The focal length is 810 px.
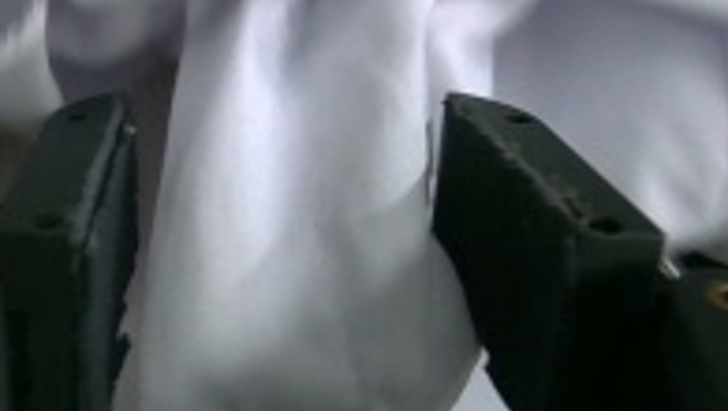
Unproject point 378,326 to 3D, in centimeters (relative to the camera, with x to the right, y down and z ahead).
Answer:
(0.1, 1.3, 9.3)

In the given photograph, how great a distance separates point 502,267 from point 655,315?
16 mm

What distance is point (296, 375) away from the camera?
91 millimetres

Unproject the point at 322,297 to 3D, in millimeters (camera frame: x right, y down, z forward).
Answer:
(-5, 10, 93)

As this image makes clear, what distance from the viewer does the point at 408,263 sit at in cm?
9.4

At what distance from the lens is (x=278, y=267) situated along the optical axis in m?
0.09

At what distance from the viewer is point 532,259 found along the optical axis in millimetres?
78

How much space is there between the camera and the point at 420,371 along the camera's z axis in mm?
95

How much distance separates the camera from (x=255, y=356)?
3.50 inches

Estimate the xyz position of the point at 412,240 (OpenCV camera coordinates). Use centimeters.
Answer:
(0.5, 0.4, 9.5)

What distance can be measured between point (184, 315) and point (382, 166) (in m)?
0.03

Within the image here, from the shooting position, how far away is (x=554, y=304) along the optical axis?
0.242 ft

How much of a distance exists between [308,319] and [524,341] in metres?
0.02

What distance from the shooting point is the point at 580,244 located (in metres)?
0.07

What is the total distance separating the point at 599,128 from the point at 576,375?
7.2cm

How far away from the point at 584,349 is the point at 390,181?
31mm

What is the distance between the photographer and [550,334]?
7.5cm
